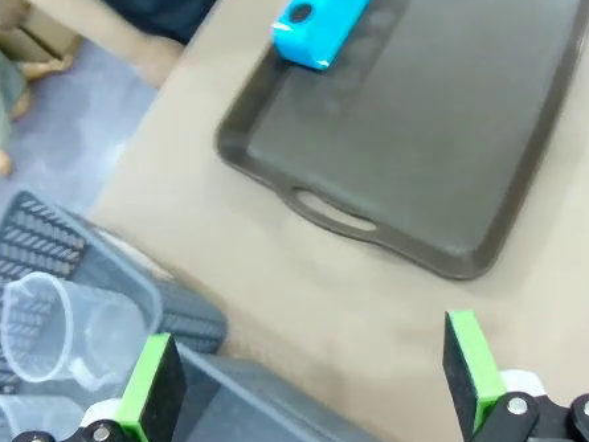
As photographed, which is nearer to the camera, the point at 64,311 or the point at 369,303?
the point at 369,303

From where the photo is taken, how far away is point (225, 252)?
457 millimetres

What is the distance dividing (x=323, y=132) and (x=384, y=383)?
0.234 m

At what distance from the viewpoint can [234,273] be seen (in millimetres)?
448

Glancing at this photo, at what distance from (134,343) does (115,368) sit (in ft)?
0.112

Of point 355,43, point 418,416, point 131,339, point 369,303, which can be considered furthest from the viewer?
point 355,43

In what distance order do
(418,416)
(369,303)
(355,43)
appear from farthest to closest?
1. (355,43)
2. (369,303)
3. (418,416)

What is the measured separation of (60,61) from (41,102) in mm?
218

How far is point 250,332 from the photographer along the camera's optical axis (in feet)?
1.405

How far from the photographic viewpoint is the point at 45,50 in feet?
6.473

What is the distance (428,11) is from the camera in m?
0.446

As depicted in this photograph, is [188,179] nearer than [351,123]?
No

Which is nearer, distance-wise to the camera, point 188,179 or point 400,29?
point 400,29

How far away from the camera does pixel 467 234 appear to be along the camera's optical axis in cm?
38.4

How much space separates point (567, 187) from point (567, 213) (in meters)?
0.023

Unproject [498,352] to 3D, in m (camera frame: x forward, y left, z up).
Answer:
(0.356, -0.165, -0.107)

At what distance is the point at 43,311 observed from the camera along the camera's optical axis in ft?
1.370

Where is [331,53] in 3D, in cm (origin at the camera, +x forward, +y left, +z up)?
(45.9, -3.8, 16.6)

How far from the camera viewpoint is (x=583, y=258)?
350 mm

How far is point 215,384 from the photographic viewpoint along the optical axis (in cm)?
42.1

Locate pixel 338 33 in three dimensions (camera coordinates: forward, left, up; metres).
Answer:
(0.454, -0.045, 0.186)

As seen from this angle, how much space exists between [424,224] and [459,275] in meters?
0.062

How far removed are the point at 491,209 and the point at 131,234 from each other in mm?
362
